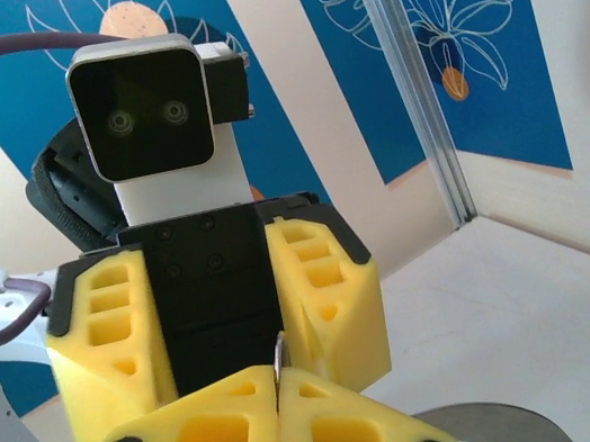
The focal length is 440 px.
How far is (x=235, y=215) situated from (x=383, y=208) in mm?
737

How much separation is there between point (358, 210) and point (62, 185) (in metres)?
0.68

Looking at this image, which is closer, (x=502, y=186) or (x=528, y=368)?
(x=528, y=368)

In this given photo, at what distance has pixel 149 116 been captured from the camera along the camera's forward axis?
0.487ft

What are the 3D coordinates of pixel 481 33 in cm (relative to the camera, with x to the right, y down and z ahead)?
(25.8, -26.1, 62.8)

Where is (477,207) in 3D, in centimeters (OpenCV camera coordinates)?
(36.0, -2.6, 88.9)

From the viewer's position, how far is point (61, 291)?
0.12 m

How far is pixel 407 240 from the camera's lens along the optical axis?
2.979 ft

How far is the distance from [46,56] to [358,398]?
0.73 m

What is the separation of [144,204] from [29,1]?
2.055 feet

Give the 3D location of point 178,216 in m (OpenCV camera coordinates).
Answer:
(-0.042, -0.002, 0.159)

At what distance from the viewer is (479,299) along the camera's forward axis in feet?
2.22

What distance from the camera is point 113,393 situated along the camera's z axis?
89 millimetres

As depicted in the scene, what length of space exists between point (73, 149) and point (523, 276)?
656mm

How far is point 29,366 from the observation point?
0.73 metres

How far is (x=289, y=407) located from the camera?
0.07 metres

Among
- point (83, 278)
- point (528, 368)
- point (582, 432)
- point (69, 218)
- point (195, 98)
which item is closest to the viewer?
point (83, 278)

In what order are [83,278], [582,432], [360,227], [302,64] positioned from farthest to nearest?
[360,227] > [302,64] > [582,432] > [83,278]

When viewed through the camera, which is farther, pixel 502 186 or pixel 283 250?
pixel 502 186

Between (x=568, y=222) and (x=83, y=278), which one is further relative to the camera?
(x=568, y=222)

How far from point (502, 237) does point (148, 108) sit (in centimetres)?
75.3

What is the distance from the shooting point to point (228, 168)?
172 mm

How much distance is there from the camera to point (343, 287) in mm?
116
